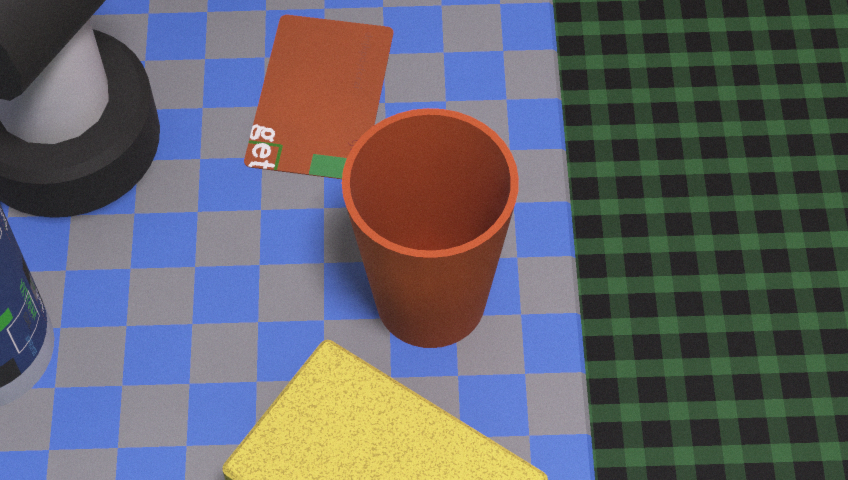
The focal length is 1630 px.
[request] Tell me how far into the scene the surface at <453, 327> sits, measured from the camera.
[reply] 66.0 cm.
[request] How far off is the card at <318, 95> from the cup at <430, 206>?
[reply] 10.2 cm.
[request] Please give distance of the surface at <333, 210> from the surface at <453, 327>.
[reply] 8.7 cm.
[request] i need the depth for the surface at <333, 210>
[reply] 71.1 cm.
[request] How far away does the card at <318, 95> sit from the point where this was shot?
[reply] 74.1 cm.
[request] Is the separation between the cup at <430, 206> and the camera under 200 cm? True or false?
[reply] True.
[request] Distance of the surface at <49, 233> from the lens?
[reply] 70.6 cm.
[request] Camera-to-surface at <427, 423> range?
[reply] 61.9 cm.
